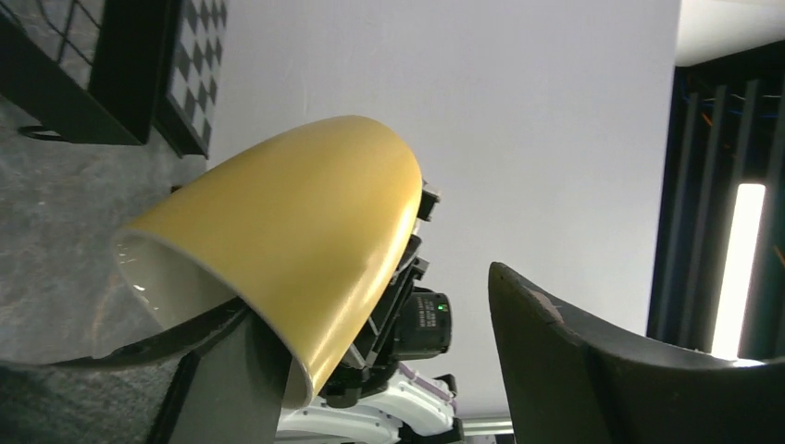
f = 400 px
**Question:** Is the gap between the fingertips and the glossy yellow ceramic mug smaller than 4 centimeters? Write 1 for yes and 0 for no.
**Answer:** 0

